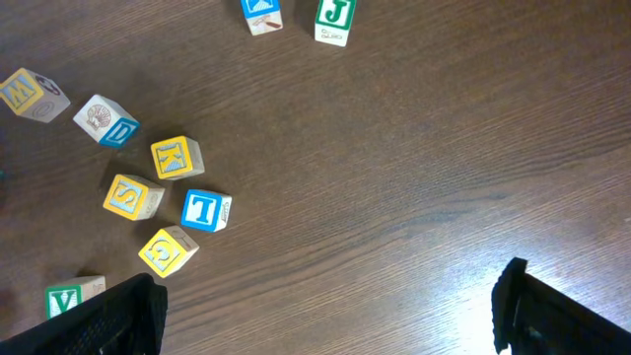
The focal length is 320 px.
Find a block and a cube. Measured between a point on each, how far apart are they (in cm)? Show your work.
Block: pixel (108, 123), depth ≈ 26.8 cm
Cube: pixel (134, 195), depth ≈ 26.6 cm
Difference in the image plane ≈ 6.5 cm
Depth difference = 26.8 - 26.6 = 0.2 cm
Straight-line distance = √(difference in the image plane² + depth difference²) = √(6.5² + 0.2²) = 6.5 cm
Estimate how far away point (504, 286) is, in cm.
8.8
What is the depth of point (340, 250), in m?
0.29
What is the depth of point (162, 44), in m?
0.30
